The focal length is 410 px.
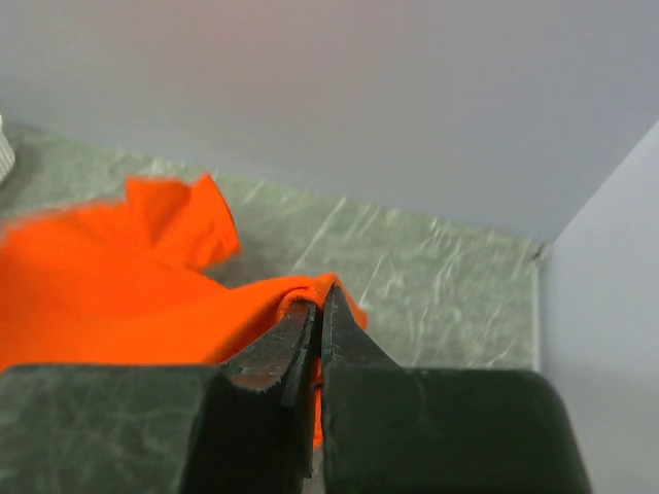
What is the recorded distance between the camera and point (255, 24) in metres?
0.50

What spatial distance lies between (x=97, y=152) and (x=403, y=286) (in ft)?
2.03

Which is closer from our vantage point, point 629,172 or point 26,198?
point 629,172

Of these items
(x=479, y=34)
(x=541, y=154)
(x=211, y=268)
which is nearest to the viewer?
(x=479, y=34)

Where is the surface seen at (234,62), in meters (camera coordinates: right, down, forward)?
(-0.142, -0.251, 0.552)

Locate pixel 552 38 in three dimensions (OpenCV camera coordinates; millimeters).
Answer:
(229, -220, 427)

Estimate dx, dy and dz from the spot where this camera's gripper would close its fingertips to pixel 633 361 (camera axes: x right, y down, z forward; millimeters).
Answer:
(308, 101, 260)

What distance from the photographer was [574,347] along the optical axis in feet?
1.73

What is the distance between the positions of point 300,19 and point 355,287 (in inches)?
14.64

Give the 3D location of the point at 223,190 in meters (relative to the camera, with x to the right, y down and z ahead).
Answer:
(-0.202, -0.096, 0.718)

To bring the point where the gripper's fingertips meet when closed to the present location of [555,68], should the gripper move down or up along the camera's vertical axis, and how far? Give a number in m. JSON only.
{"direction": "up", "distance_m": 0.218}

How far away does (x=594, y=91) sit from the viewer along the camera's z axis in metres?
0.46

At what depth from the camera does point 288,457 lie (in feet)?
0.21

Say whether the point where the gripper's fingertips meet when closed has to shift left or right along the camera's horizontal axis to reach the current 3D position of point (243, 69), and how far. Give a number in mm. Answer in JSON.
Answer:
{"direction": "left", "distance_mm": 125}

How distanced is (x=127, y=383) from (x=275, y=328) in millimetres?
68

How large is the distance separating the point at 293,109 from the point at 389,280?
295 millimetres

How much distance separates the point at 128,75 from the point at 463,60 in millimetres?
496

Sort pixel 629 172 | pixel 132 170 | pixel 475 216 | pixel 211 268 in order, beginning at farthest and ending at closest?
pixel 132 170 > pixel 475 216 > pixel 211 268 > pixel 629 172

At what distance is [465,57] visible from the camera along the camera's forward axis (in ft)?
1.53

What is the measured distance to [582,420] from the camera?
469mm

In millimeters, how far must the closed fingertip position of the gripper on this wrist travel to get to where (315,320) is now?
42

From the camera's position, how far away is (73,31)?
576 mm

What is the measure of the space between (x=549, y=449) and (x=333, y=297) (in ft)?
0.32

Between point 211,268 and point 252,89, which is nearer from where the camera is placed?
point 252,89

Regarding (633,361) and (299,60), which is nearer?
(633,361)

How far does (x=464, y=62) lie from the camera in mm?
472

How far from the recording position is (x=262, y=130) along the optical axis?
641 millimetres
